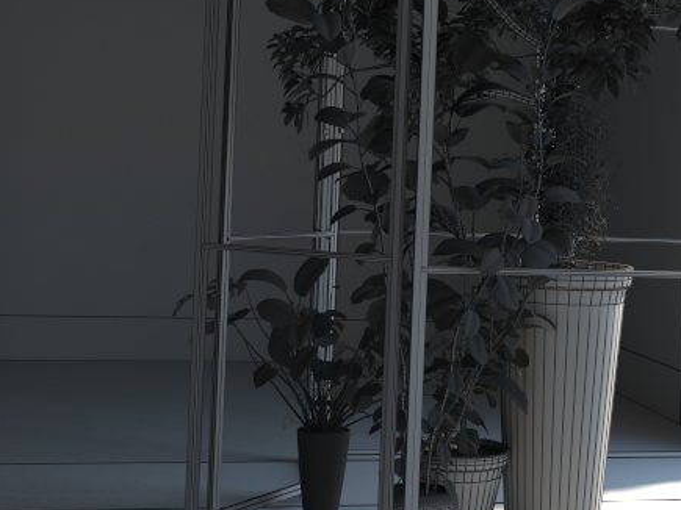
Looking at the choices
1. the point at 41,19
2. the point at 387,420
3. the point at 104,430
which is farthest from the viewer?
the point at 41,19

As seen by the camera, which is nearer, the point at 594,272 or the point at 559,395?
the point at 594,272

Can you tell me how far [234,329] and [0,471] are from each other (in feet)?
12.6

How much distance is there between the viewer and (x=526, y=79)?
4.47 m

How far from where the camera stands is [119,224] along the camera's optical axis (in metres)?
10.2

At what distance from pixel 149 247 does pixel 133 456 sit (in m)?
3.40

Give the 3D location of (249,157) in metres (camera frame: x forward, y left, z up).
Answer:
(10.29, 0.66, 0.72)

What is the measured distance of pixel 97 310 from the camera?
33.5 feet

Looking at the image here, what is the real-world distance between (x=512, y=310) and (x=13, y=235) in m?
5.65

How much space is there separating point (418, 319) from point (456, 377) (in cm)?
48

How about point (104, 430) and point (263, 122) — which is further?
point (263, 122)

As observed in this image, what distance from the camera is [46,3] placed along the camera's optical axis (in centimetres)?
1001

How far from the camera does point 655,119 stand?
8.71 m

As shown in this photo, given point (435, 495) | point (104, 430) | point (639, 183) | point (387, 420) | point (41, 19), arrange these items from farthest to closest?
point (41, 19) → point (639, 183) → point (104, 430) → point (435, 495) → point (387, 420)

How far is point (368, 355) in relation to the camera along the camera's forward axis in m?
4.95

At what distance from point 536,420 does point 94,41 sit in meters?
5.70

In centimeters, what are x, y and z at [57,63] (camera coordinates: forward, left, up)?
(1005, 201, 137)

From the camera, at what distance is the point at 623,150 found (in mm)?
9285

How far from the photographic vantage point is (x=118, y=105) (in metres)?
10.1

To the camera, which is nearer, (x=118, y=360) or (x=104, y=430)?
(x=104, y=430)

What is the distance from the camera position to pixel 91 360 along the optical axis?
1022 centimetres

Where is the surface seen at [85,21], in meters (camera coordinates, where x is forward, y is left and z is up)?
(10.06, 1.82, 1.68)

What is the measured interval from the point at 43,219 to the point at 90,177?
439 millimetres
